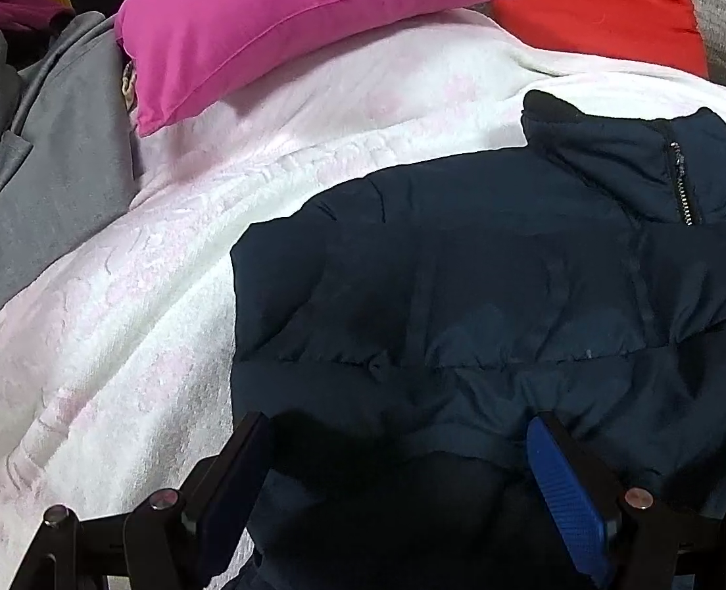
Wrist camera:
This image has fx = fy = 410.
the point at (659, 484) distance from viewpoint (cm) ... 8.3
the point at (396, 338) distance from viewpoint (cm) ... 13.2
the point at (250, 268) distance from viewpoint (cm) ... 17.5
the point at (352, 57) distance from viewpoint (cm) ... 34.8
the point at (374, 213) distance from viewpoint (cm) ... 20.7
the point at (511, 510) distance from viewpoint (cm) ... 9.5
